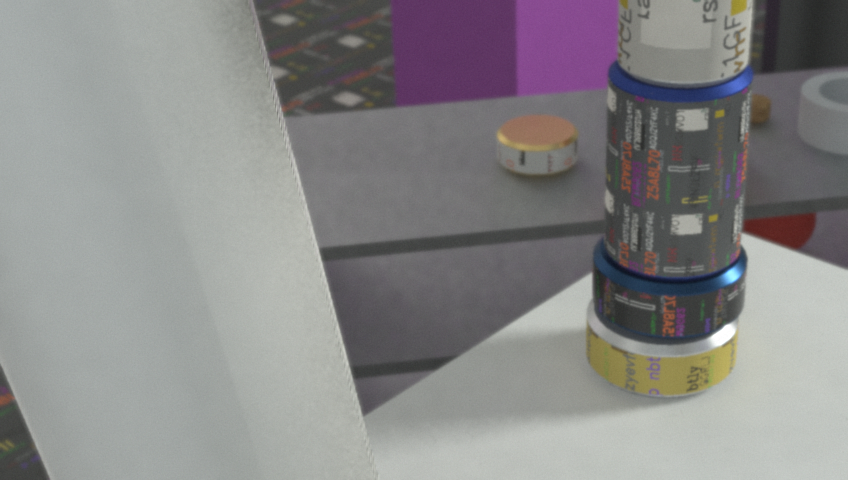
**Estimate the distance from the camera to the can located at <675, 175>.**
Around 28 inches.

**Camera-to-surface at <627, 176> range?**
Around 29 inches.

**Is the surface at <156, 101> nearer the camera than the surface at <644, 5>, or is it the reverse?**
The surface at <156, 101>.

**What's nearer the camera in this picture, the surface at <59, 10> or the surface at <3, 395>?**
The surface at <59, 10>.

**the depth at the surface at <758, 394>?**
Around 31 inches.

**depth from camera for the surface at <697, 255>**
Around 29 inches.

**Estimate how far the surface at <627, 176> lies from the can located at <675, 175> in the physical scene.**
Around 1 inch.

